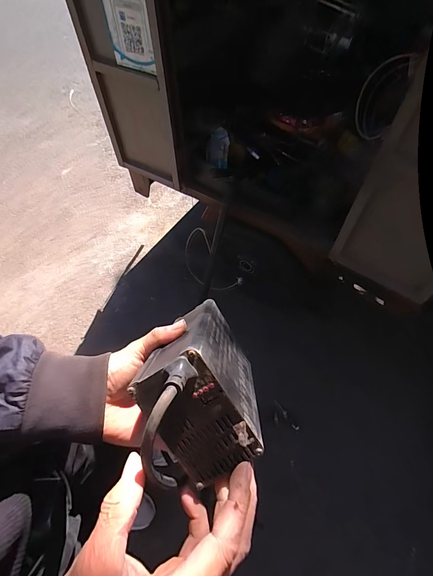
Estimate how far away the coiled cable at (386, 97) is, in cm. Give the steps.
Endpoints: (402, 53), (364, 140)
True size ≈ 22.0 cm
Size in pixels = sqrt((402 - 364)^2 + (140 - 53)^2) = 95 px
Focal length ≈ 310 px
Distance = focal length * true size / size in pixels = 310 * 22.0 / 95 = 71.8 cm
